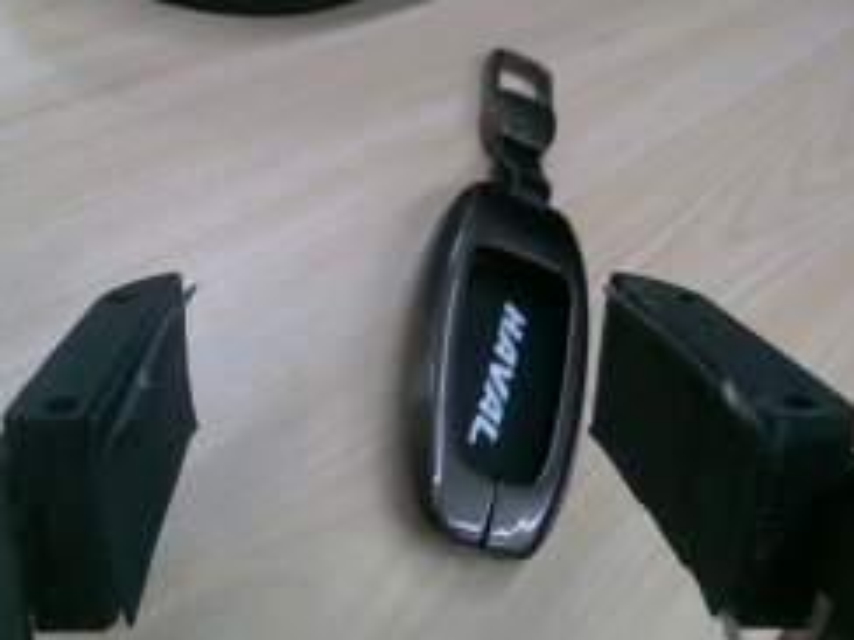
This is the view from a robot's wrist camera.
estimated width of the small dark key fob: 1.5 inches
